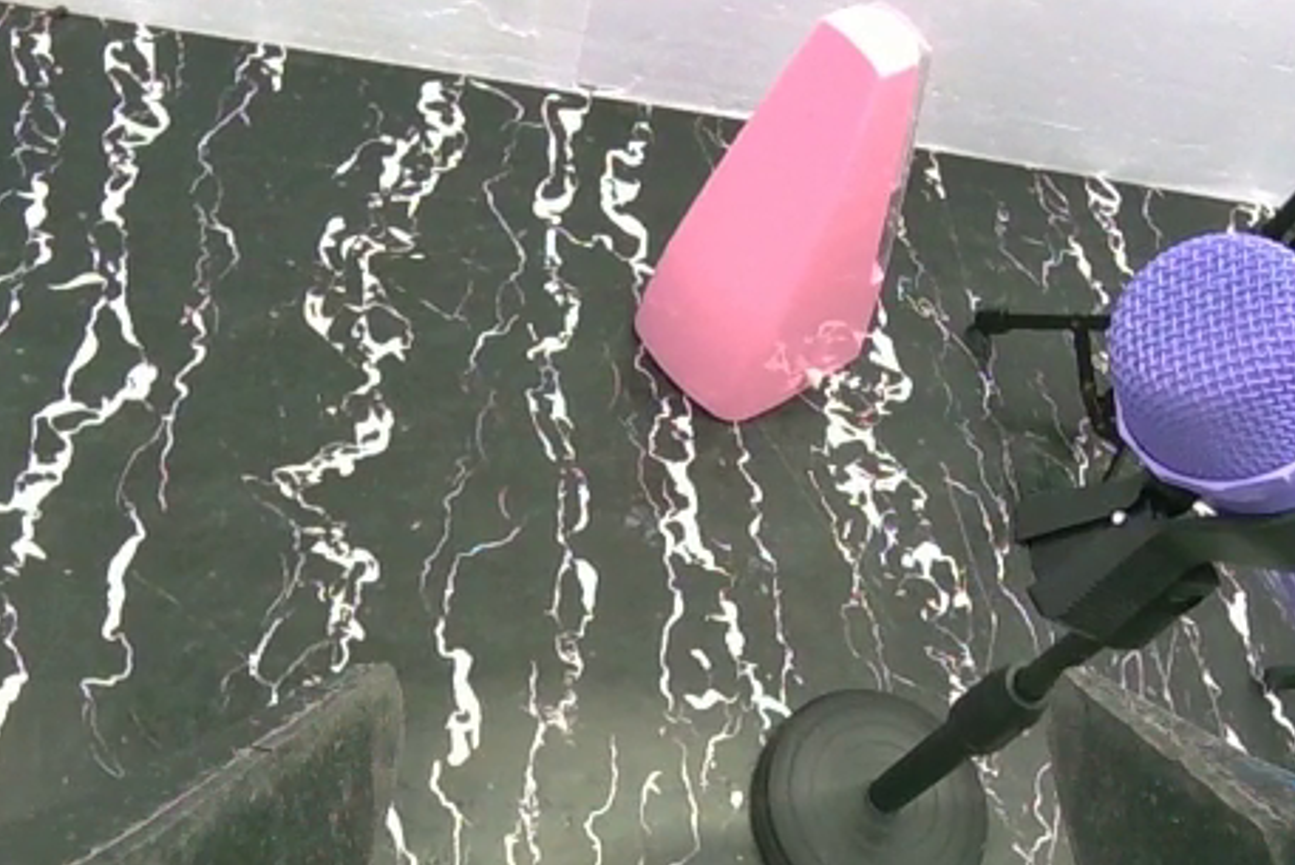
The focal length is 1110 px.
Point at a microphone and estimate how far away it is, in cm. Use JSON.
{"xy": [1242, 361], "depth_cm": 20.3}
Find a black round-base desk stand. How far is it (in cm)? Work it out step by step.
Position in the image: (868, 795)
Opposite edges: (811, 702), (983, 794)
Size in pixels = sqrt((983 - 811)**2 + (794 - 702)**2) = 195 px
Real size ~ 8.9 cm
Distance = focal length * real size / size in pixels = 1110 * 8.9 / 195 = 50.7 cm
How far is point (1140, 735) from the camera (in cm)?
11.9
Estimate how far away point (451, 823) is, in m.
0.454
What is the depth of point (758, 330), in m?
0.543
